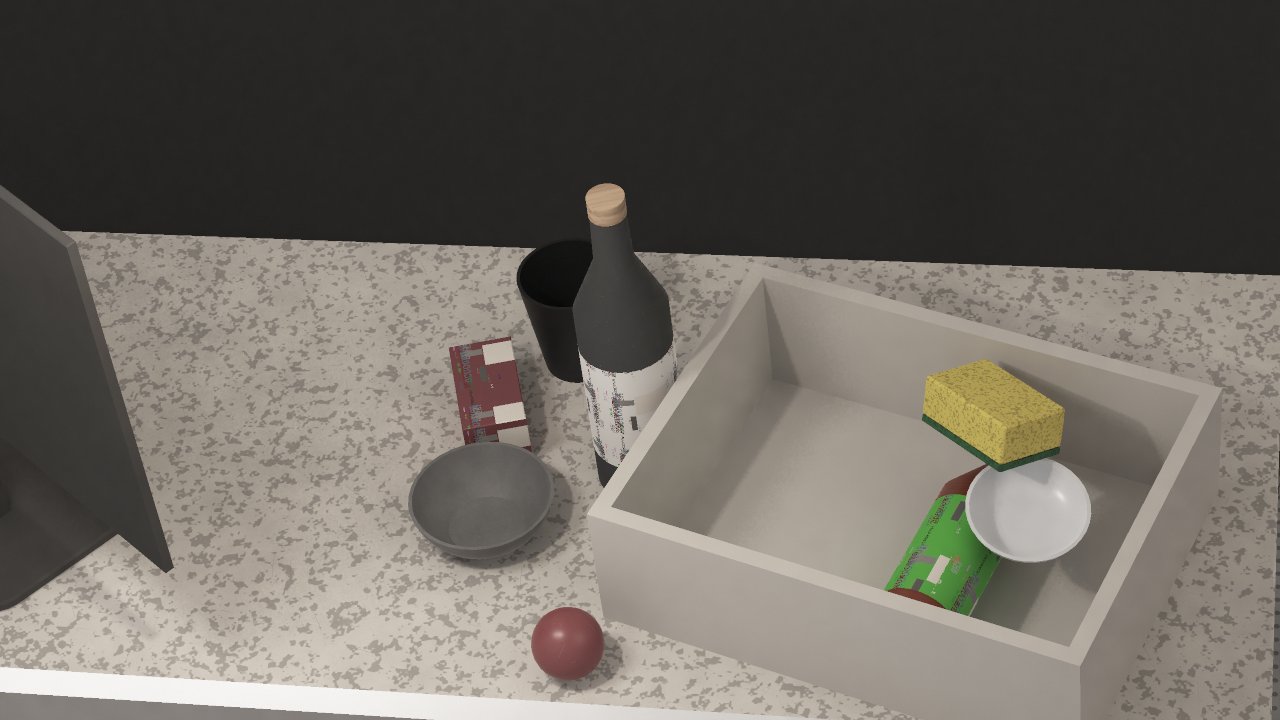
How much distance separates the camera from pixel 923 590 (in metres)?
2.44

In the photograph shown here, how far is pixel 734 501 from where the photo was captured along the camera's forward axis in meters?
2.61

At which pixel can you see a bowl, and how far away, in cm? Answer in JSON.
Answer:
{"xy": [481, 499], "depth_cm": 263.9}

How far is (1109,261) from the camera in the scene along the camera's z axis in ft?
10.03

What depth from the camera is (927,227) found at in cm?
306.5

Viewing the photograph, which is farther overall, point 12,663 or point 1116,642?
point 12,663

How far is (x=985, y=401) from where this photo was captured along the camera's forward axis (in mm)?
2485

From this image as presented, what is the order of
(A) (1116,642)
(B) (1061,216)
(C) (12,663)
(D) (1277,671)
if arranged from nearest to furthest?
1. (A) (1116,642)
2. (C) (12,663)
3. (B) (1061,216)
4. (D) (1277,671)

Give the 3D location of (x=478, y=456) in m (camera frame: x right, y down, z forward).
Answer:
(-0.132, 0.079, 2.638)

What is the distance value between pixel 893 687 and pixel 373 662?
414mm

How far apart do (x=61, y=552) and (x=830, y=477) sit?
63.1 cm

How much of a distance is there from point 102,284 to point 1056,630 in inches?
36.85

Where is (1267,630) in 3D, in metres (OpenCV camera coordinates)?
(0.480, 0.207, 2.465)

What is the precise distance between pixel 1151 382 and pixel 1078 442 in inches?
4.28

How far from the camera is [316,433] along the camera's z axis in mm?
2719

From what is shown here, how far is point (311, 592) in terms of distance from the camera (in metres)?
2.59

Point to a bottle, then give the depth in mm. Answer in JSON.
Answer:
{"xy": [620, 334], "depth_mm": 2493}

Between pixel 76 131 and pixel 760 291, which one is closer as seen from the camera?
pixel 760 291

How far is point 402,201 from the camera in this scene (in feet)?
10.34
